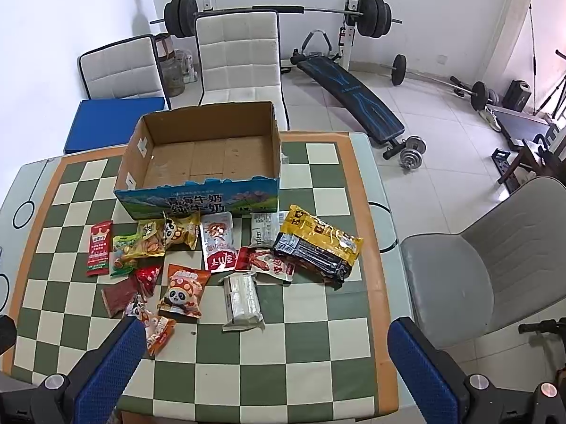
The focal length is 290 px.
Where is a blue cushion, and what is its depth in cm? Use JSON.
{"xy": [104, 122], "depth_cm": 107.5}
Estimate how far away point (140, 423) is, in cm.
88.1
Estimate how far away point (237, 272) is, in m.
0.561
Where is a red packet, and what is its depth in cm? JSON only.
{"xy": [99, 250], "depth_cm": 58.2}
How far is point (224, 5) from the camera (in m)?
1.867
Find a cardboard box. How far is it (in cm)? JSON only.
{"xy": [212, 158], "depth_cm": 70.8}
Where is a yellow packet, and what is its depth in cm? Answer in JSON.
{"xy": [298, 222], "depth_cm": 58.3}
